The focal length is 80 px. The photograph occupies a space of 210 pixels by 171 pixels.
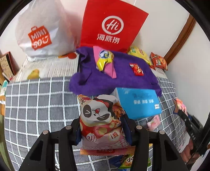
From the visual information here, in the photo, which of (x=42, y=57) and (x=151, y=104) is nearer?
(x=151, y=104)

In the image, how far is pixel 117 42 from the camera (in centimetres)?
29.9

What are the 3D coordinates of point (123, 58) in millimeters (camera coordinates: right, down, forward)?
(98, -159, 359)

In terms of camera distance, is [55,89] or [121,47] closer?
[55,89]

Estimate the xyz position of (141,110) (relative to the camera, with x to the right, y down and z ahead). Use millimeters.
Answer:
(95, 47, 184)

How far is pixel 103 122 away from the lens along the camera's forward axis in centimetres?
8.0

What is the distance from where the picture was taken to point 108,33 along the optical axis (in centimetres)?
26.3

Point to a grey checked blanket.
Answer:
(39, 105)

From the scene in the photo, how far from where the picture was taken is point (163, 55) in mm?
513

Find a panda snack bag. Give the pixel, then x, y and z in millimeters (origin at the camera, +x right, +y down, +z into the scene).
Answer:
(99,118), at (-4, 29, 82)

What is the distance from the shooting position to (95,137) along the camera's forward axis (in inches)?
2.84

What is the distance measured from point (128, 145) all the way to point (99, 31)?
0.346m

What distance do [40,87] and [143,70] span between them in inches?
17.36

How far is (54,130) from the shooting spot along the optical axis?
156mm

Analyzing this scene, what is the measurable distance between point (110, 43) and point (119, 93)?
237mm

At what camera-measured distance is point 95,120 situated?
8.0cm

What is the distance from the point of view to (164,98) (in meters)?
0.319

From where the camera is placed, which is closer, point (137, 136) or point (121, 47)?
point (137, 136)

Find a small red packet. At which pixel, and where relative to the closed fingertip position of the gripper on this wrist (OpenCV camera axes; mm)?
(136, 69), offset (149, -134, 200)

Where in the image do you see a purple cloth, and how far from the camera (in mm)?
[118, 77], 293 mm

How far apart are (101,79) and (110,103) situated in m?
0.182

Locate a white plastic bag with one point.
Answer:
[43, 32]
